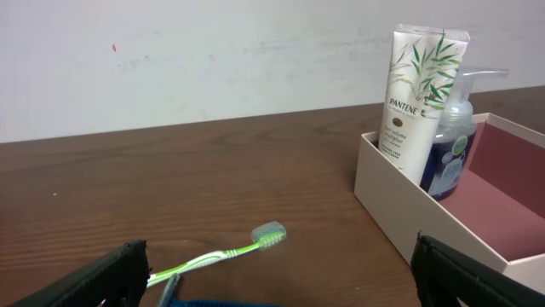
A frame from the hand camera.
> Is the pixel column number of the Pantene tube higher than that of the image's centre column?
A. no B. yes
B.
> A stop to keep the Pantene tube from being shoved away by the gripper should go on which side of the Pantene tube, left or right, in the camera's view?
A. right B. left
A.
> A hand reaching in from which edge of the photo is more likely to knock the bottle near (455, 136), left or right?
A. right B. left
A.
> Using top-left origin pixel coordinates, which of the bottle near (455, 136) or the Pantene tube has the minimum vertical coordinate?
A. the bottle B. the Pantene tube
B.
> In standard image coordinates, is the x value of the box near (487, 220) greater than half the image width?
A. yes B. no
A.
